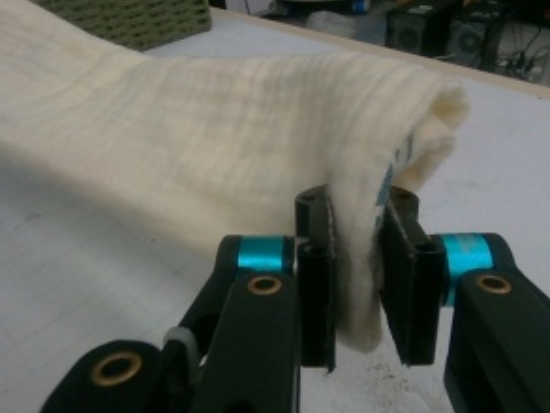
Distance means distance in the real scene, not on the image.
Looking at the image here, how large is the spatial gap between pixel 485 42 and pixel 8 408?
1760mm

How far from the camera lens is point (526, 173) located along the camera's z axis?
0.818 ft

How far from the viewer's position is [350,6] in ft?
9.518

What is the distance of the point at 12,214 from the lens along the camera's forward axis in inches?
10.38

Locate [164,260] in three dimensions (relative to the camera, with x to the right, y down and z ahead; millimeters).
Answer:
(-58, 28, 222)

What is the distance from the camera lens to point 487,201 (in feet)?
0.763

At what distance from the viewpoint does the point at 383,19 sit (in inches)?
106.26

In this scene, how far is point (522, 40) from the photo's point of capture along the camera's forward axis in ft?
7.117

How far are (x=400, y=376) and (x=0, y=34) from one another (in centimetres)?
24.7

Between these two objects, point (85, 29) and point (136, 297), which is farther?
point (85, 29)

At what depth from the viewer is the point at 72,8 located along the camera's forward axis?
0.414 meters

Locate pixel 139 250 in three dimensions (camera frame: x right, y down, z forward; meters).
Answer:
(-0.073, 0.024, 0.229)

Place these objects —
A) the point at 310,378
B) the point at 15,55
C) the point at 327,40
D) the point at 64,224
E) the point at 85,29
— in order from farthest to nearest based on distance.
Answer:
1. the point at 327,40
2. the point at 85,29
3. the point at 64,224
4. the point at 15,55
5. the point at 310,378

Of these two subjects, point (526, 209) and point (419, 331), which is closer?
point (419, 331)

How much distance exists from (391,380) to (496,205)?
0.429 feet

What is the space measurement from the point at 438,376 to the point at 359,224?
3.99 inches

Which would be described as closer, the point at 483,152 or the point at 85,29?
the point at 483,152

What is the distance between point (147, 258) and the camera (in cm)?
22.4

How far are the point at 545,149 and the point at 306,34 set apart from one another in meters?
0.342

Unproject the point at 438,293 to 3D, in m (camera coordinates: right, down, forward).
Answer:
(0.032, 0.017, 0.078)

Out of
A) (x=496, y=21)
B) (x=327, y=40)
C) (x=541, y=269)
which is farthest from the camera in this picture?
(x=496, y=21)

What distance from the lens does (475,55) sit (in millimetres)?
1515

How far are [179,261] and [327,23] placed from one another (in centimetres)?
274.5
